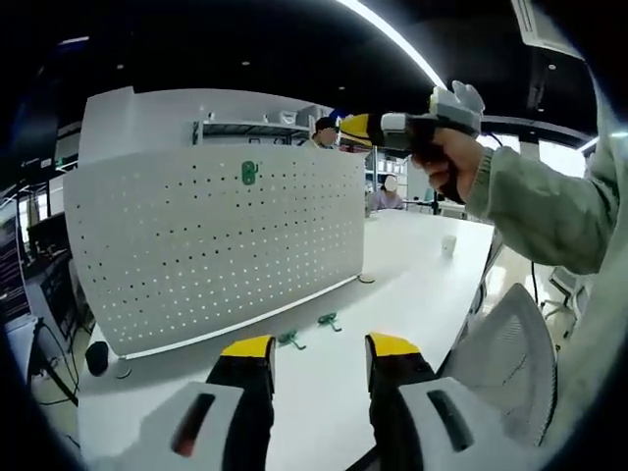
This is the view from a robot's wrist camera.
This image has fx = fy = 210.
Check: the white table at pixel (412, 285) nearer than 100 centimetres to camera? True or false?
true
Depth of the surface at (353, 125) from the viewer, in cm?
23.3 centimetres
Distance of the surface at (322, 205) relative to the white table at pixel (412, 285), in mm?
352 millimetres
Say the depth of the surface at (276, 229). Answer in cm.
41.7 centimetres
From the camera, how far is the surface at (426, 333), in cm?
35.6 centimetres
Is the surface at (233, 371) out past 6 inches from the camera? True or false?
false
